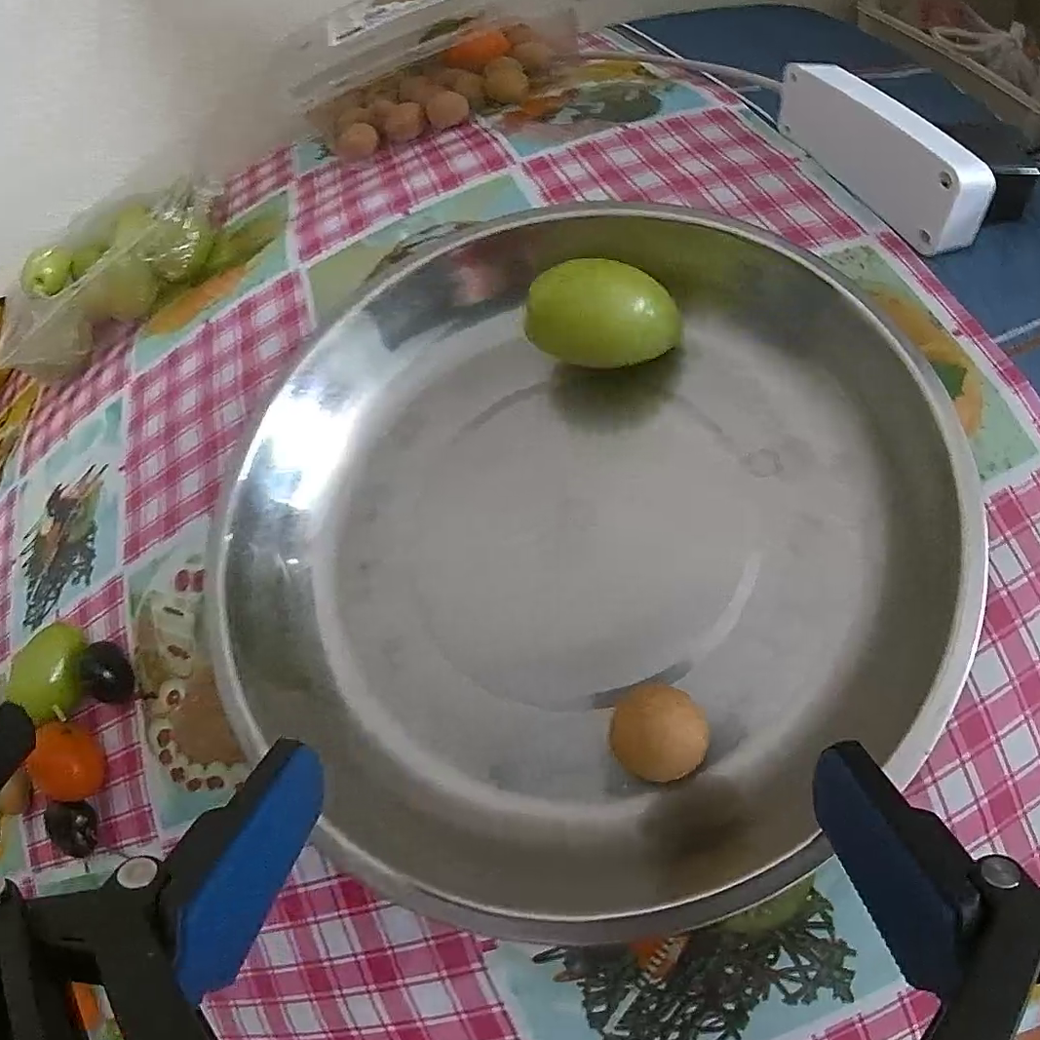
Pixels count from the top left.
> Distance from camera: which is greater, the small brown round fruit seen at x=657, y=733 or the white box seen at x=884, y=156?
white box
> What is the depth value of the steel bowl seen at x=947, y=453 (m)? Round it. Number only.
0.14
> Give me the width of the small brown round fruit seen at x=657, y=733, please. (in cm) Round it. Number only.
3
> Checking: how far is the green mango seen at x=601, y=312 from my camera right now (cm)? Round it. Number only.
17
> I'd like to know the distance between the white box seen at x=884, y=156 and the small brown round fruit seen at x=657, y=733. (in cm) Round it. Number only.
26
